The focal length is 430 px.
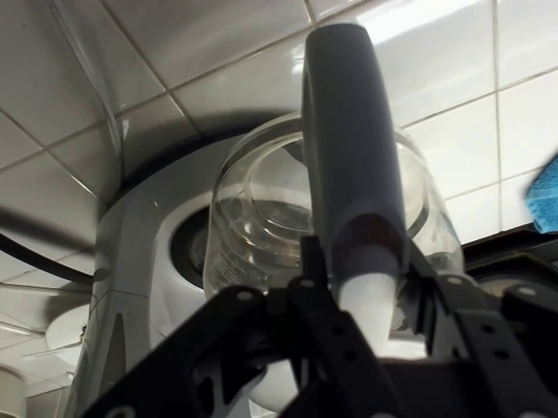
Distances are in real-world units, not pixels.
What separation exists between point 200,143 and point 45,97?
0.360 ft

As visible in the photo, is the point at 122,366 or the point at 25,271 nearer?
the point at 122,366

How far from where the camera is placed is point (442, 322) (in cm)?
11.5

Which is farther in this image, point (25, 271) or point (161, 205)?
point (25, 271)

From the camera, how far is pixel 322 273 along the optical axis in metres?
0.136

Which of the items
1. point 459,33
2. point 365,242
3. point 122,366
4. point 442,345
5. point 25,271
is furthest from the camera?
point 25,271

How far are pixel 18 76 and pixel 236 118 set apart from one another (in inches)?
5.85

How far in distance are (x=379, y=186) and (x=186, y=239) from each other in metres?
0.225

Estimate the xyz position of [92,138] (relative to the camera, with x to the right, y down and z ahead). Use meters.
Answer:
(-0.143, -0.054, 0.329)

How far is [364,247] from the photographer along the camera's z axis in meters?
0.144

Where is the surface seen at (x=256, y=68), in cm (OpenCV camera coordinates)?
(-1.6, -9.8, 29.6)

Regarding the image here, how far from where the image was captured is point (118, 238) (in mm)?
314

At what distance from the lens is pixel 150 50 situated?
0.280 metres

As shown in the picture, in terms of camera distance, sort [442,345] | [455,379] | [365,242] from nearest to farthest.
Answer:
[455,379], [442,345], [365,242]

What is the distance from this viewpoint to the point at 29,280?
17.84 inches

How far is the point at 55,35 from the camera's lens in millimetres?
268

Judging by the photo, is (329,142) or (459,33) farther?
(459,33)

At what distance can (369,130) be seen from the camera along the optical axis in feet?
0.507

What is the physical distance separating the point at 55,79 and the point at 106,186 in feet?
0.340

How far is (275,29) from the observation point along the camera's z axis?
277 millimetres

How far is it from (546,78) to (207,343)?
13.51 inches

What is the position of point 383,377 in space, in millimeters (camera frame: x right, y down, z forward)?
(20, 32, 79)

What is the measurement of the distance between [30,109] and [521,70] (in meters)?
0.359
